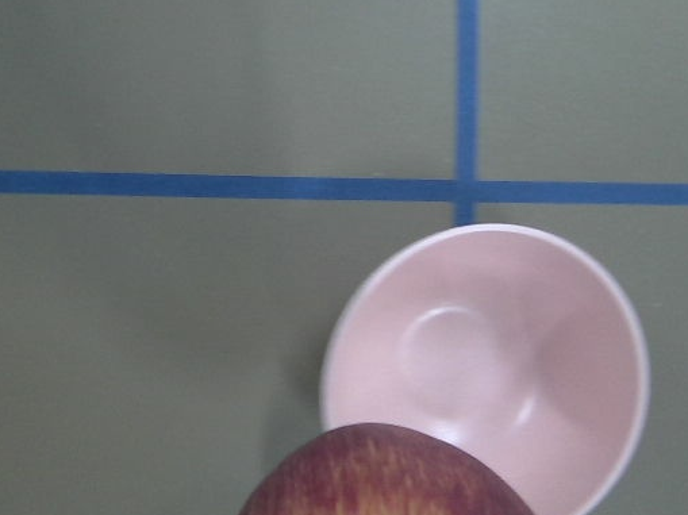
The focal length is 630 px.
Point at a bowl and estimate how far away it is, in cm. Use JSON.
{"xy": [492, 341], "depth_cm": 27.2}
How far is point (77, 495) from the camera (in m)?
0.274
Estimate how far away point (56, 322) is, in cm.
27.3
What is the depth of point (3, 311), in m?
0.271
